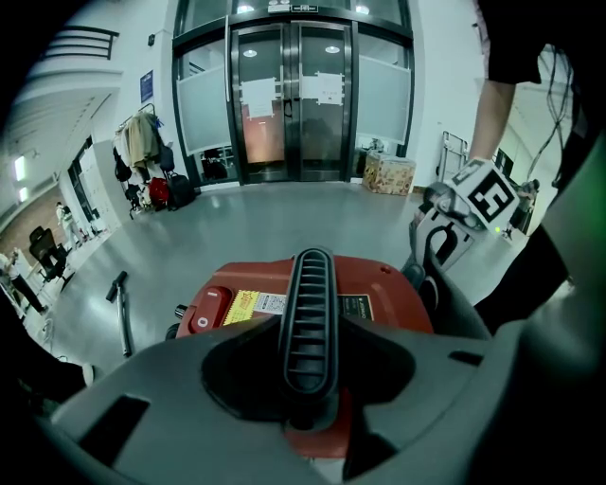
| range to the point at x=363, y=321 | 9.3 centimeters |
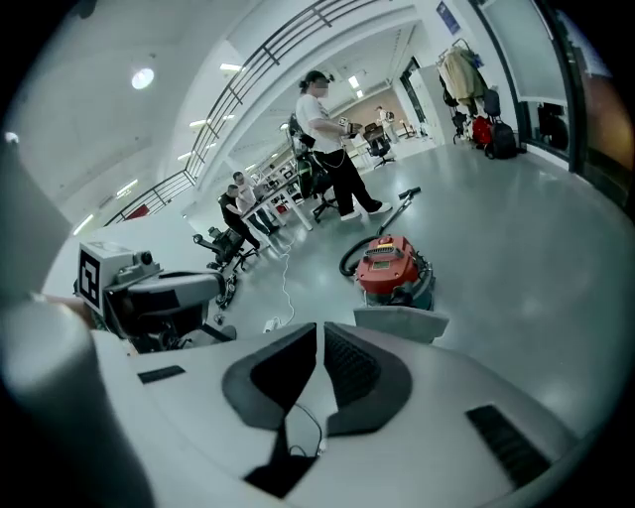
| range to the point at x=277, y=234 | 319.9 centimeters |
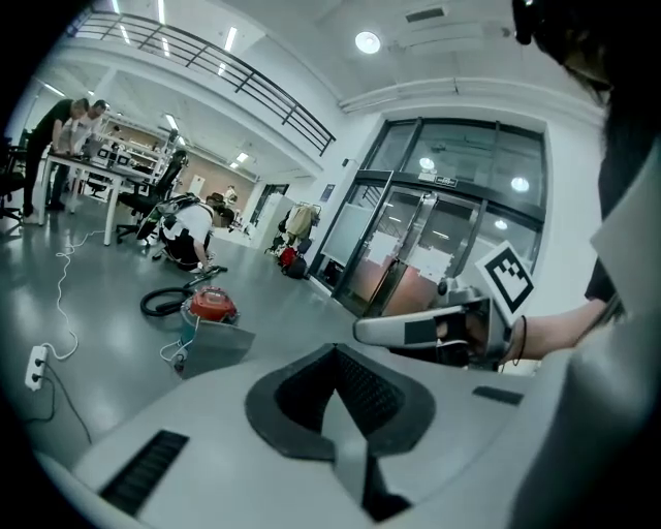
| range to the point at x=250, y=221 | 682.6 centimeters |
